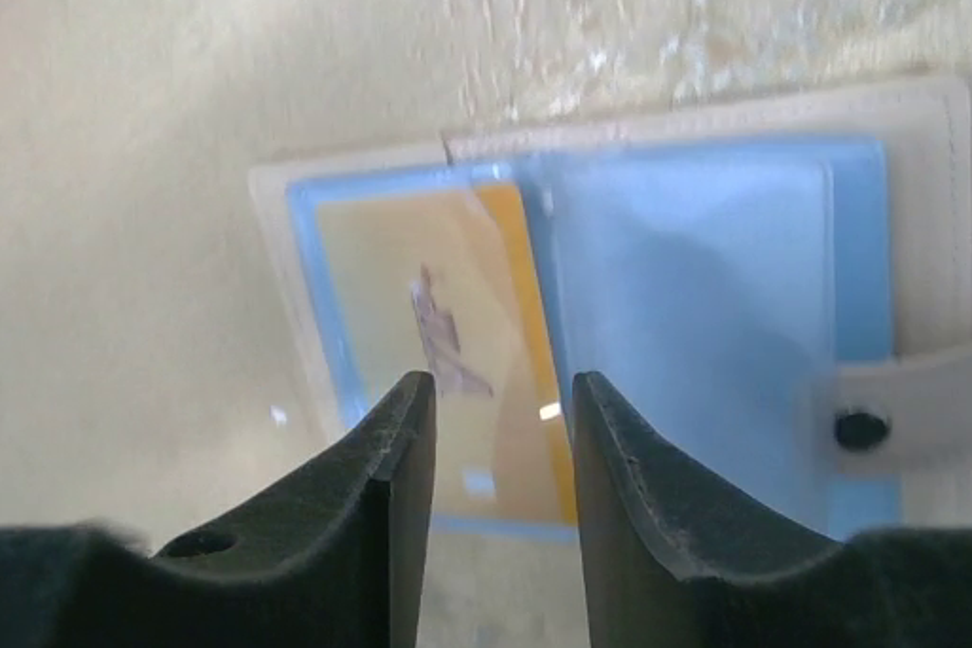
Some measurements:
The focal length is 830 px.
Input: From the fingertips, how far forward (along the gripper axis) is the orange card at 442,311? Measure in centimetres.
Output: 3.8 cm more.
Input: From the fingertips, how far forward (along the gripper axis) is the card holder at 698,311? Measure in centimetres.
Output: 2.5 cm more.
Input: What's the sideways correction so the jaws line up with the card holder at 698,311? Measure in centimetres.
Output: Estimate: 4.0 cm to the right.
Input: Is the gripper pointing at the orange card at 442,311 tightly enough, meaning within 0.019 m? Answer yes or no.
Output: no
